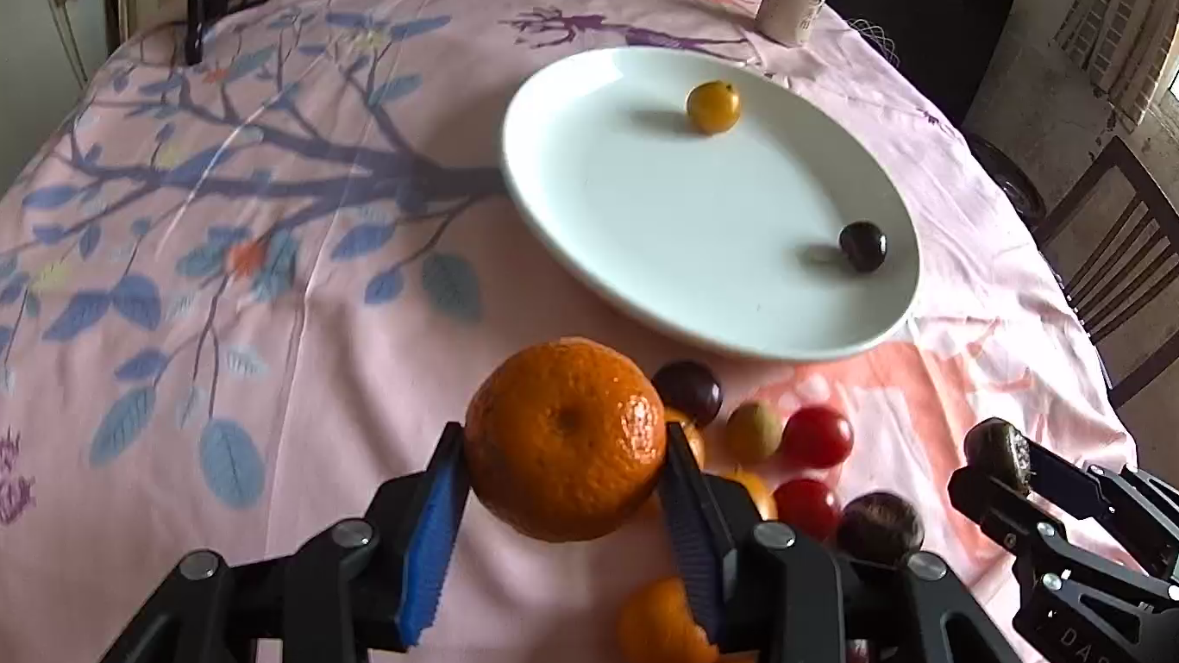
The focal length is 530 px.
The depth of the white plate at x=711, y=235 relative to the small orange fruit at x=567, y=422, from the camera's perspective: farther.
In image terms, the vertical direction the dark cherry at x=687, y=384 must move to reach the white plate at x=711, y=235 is up.
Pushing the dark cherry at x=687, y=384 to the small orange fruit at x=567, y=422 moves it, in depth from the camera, closer
